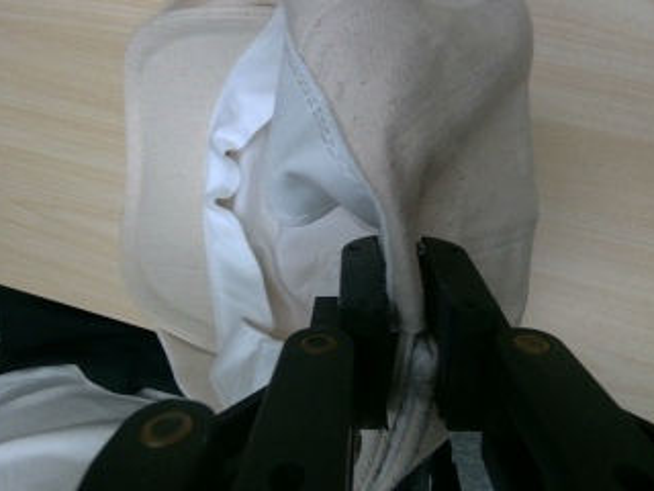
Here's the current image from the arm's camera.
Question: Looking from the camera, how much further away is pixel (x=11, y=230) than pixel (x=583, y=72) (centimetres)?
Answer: 13.4 cm

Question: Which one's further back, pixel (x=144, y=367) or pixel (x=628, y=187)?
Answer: pixel (x=144, y=367)

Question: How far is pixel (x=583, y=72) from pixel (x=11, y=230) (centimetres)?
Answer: 39.6 cm

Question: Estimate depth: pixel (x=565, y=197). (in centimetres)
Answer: 23.1 cm

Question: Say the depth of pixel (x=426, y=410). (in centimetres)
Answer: 8.7 cm

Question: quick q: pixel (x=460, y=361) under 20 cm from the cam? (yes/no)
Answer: yes

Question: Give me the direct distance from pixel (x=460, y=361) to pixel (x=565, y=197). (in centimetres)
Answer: 19.2 cm

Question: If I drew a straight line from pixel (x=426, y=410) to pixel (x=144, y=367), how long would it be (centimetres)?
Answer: 40.8 cm

